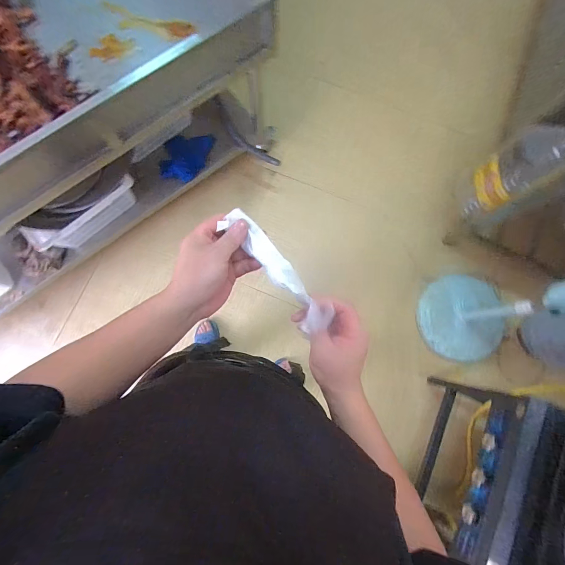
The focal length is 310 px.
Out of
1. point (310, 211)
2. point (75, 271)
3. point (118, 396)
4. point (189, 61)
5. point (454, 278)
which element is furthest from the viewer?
point (310, 211)

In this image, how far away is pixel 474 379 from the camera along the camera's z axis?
1301 mm

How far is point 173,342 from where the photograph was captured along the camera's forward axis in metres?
0.356

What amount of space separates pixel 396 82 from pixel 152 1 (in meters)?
1.252

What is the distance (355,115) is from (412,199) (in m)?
0.590

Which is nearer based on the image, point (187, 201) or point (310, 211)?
point (187, 201)

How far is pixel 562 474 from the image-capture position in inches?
28.02

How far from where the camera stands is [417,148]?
5.211ft

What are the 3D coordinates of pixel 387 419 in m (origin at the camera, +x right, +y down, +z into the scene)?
(0.439, 0.575, 1.298)

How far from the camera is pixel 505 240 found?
130.5 centimetres

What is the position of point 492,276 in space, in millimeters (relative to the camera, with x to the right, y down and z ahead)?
(951, -29, 1398)

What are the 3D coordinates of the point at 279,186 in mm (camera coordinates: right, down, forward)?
(-11, -440, 1416)

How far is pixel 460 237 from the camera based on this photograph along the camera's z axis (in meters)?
1.421

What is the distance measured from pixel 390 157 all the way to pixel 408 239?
19.36 inches

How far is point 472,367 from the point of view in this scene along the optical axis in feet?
4.272

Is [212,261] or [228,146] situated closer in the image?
[212,261]

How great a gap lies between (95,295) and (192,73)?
3.191 feet

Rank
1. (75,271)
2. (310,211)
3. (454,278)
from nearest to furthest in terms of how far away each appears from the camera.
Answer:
(75,271) < (454,278) < (310,211)

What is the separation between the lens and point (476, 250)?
1404 millimetres

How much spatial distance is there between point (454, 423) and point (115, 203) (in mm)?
1563

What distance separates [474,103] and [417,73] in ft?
1.059

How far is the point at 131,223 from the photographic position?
1.204 m

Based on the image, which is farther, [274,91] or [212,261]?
[274,91]
